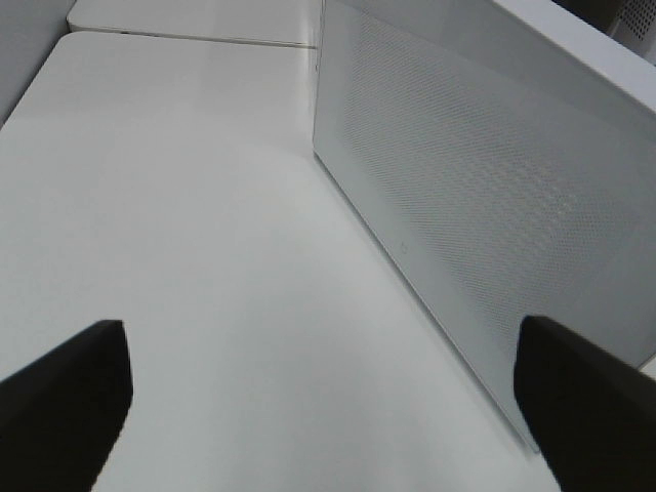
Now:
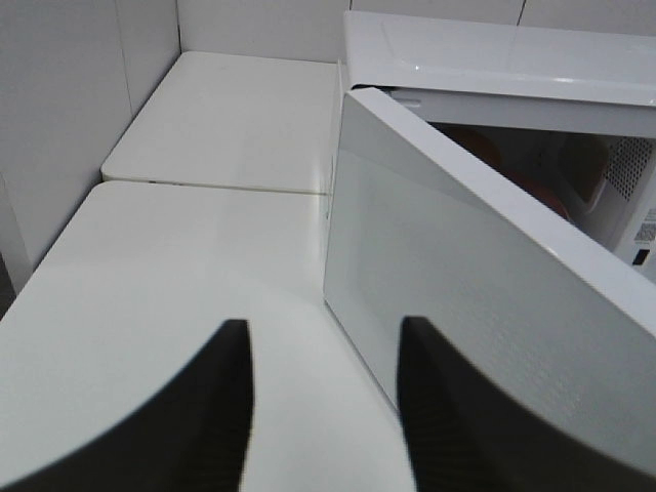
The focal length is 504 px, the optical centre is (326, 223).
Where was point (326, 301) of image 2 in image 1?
[316, 153]
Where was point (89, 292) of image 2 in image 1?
[65, 144]
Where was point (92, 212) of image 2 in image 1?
[62, 64]
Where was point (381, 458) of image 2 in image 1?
[370, 296]
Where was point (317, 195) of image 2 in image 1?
[305, 48]
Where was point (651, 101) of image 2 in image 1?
out of view
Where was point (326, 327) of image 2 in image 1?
[316, 179]
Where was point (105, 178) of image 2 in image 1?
[72, 29]
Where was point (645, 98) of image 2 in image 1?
out of view
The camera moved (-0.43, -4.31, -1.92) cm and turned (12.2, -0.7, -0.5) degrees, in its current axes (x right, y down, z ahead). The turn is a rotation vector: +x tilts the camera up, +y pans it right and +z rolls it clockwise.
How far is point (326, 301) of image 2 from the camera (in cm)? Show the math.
Match in image 1: (316, 153)
Lens distortion: small
Corrected for the turn = (316, 153) rotated by (-12.2, 0.7, 0.5) degrees = (322, 261)
Shift in y = 261 - 301 = -40 px
Pixels from centre = 261 - 223 = 38 px
Depth = (focal length · move down - pixels from centre · move ahead) / shift = (504 · (-4.31) - 38 · (-1.92)) / (-40) = (-2172.24 - (-72.96)) / (-40) = -2099.28 / (-40) = 52.5 cm
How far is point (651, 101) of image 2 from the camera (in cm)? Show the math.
Match in image 1: out of view, so can't triangulate
Estimated depth ≈ 42.4 cm
